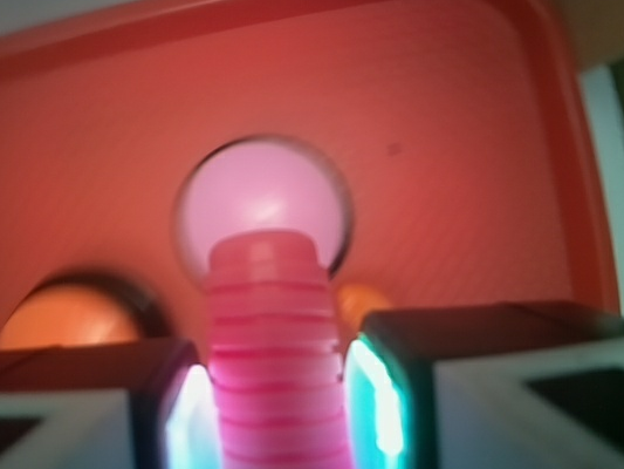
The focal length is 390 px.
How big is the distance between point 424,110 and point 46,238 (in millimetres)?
213

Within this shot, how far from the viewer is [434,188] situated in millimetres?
209

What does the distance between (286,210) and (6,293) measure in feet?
0.536

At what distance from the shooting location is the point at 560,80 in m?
0.203

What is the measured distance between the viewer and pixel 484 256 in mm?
214

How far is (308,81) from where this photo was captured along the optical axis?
200 millimetres

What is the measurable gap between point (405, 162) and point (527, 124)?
0.238 feet

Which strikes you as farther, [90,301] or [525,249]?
[525,249]

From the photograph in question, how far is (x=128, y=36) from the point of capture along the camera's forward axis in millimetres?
185

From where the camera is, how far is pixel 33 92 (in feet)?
0.612

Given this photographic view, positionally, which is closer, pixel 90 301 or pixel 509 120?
pixel 90 301

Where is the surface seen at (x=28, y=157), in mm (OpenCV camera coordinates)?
(-151, -41, 189)

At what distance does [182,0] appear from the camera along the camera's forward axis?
17.8 centimetres

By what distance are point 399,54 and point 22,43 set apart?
19.7 centimetres

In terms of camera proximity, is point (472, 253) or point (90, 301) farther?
point (472, 253)

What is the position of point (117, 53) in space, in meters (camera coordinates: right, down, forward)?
(-0.101, -0.095, 0.189)

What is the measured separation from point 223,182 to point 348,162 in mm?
71

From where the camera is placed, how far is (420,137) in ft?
0.680

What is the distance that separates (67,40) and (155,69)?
4.6 centimetres

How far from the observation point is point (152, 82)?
192mm

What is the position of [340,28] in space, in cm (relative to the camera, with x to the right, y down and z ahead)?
(1.5, -10.8, 20.0)
